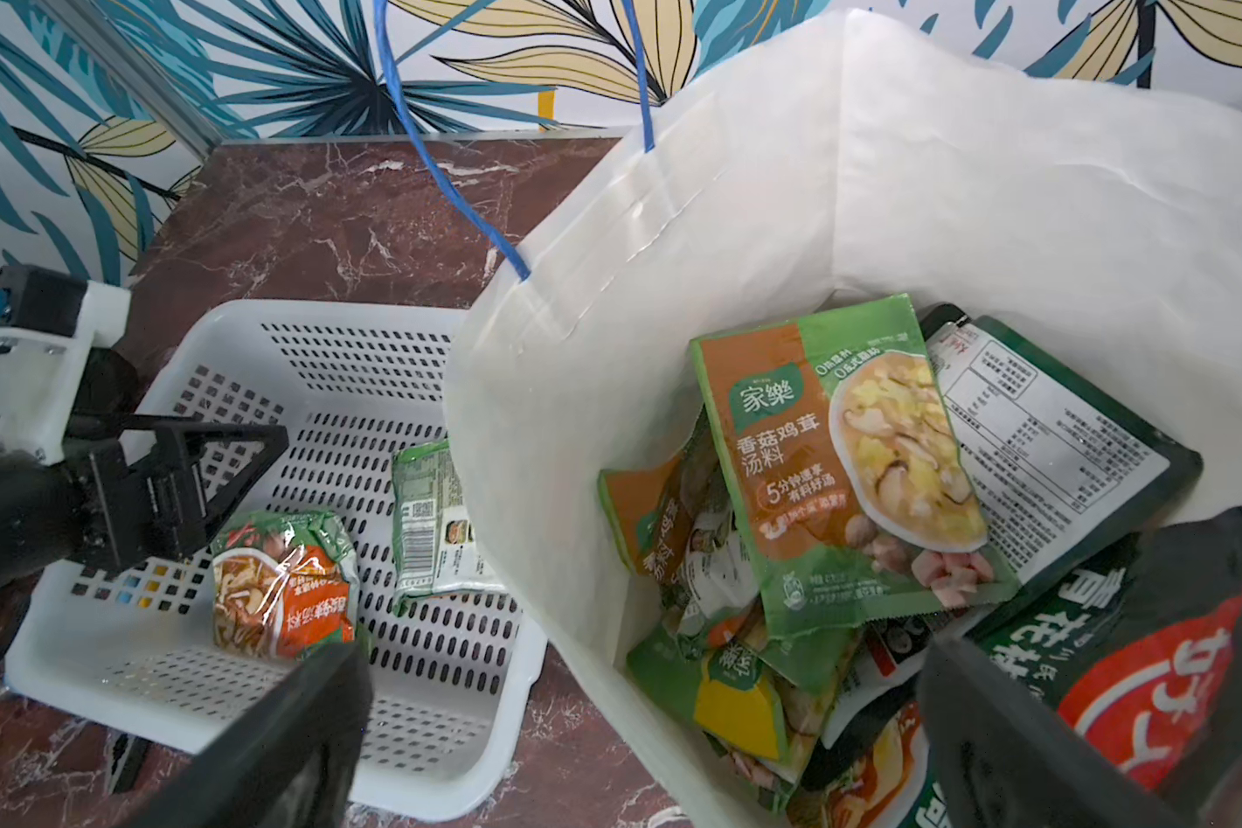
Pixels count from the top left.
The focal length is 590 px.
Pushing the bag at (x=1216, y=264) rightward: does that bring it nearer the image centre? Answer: no
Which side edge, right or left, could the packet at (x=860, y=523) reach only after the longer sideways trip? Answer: left
